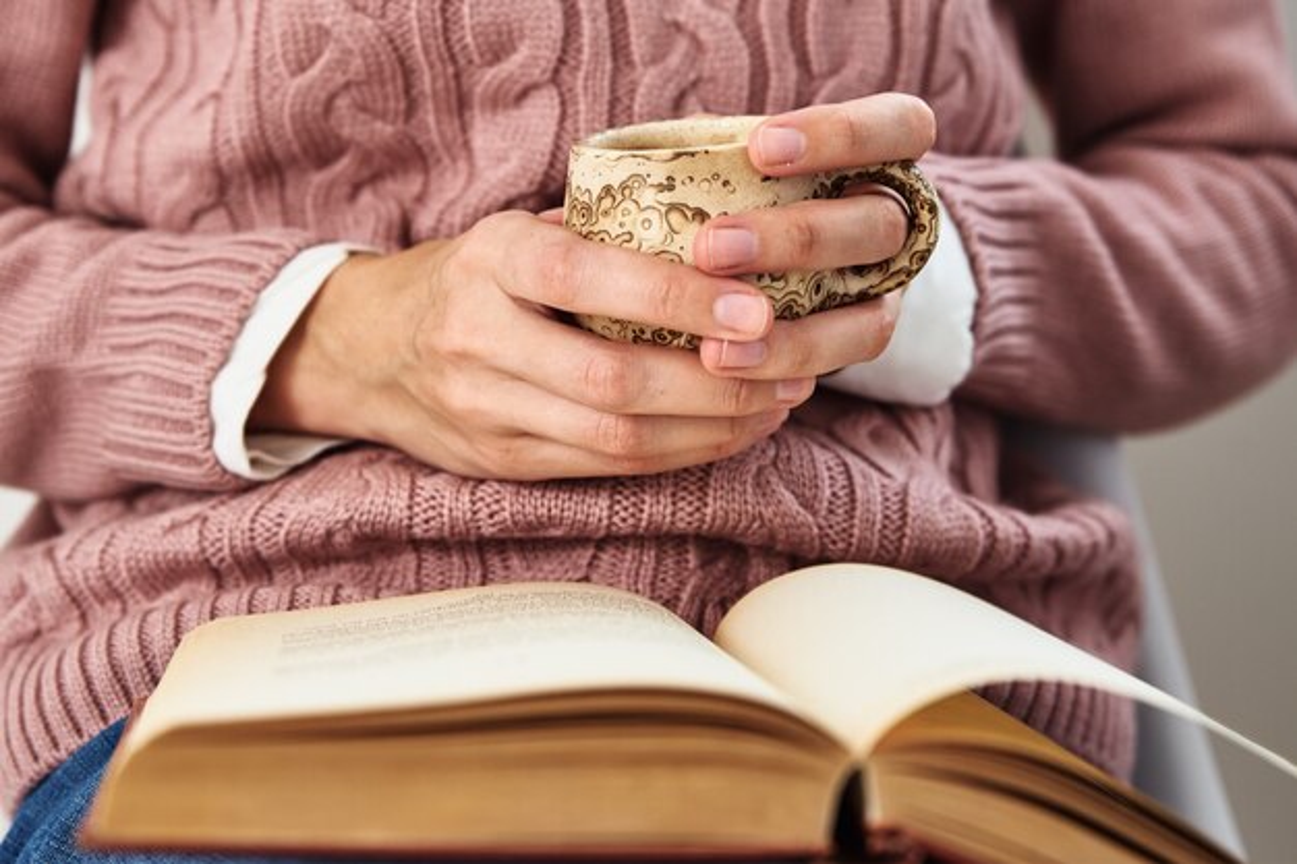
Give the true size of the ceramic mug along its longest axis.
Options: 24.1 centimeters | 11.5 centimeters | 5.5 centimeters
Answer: 11.5 centimeters
